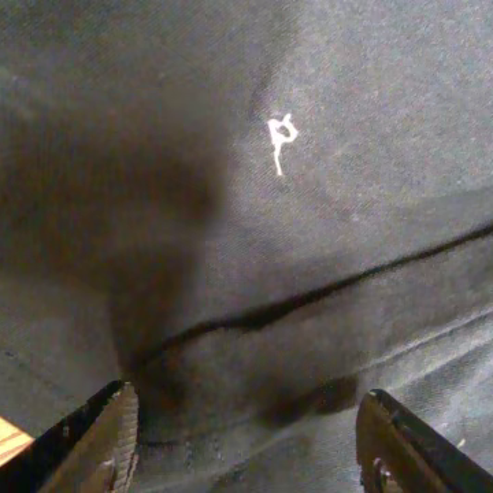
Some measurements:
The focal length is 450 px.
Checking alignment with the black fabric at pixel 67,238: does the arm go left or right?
left
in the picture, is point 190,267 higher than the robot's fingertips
yes
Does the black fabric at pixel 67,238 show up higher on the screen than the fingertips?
yes
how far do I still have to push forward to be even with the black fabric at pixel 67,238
approx. 3.3 cm
